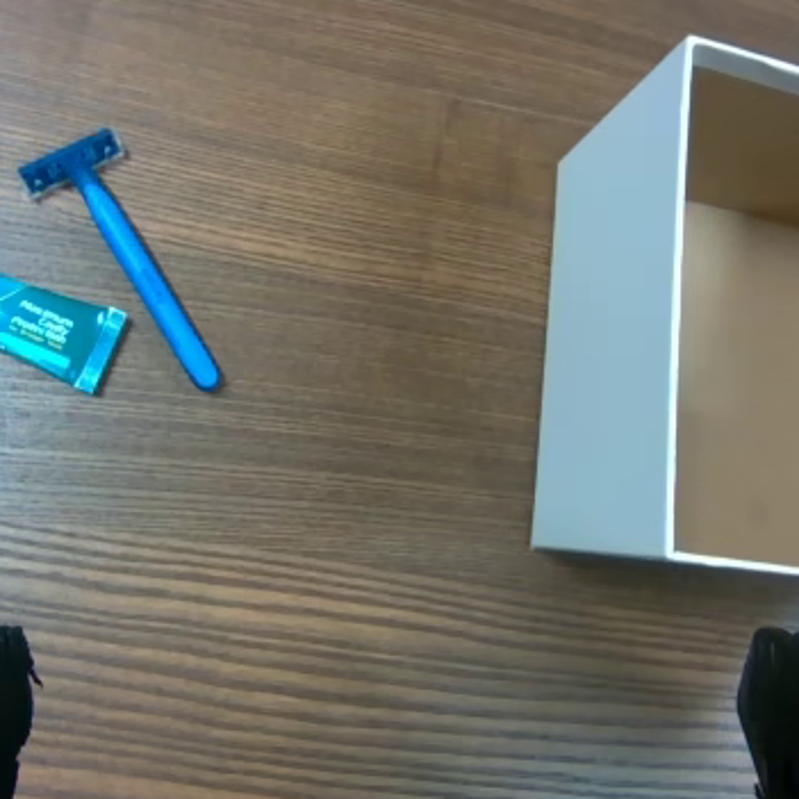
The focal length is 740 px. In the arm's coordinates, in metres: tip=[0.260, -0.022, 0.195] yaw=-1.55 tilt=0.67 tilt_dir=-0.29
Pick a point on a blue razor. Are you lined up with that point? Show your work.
Blue razor: at (67, 165)
Spot straight below the gripper: (266, 574)
Error right in the picture ≈ -0.085 m
Error up in the picture ≈ 0.159 m
Picture right, in the arm's axes = (cos(yaw), sin(yaw)) = (cos(-1.55), sin(-1.55)) = (0.021, -1.000)
Picture up, in the arm's axes = (-sin(yaw), cos(yaw)) = (1.000, 0.021)
Move = error right × picture right + error up × picture up = -0.085 × (0.021, -1.000) + 0.159 × (1.000, 0.021) = (0.157, 0.088) m
Goal = tip + move = (0.260, -0.022) + (0.157, 0.088) = (0.417, 0.066) m
Distance to move = √(0.157² + 0.088²) = 0.180 m
Lined up (within 0.02 m)? 0.180 ≥ 0.02, so no
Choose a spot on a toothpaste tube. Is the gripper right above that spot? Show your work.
Toothpaste tube: at (48, 328)
Spot straight below the gripper: (266, 574)
Error right in the picture ≈ -0.086 m
Error up in the picture ≈ 0.092 m
Picture right, in the arm's axes = (cos(yaw), sin(yaw)) = (cos(-1.55), sin(-1.55)) = (0.021, -1.000)
Picture up, in the arm's axes = (-sin(yaw), cos(yaw)) = (1.000, 0.021)
Move = error right × picture right + error up × picture up = -0.086 × (0.021, -1.000) + 0.092 × (1.000, 0.021) = (0.090, 0.088) m
Goal = tip + move = (0.260, -0.022) + (0.090, 0.088) = (0.350, 0.066) m
Distance to move = √(0.090² + 0.088²) = 0.126 m
Lined up (within 0.02 m)? 0.126 ≥ 0.02, so no
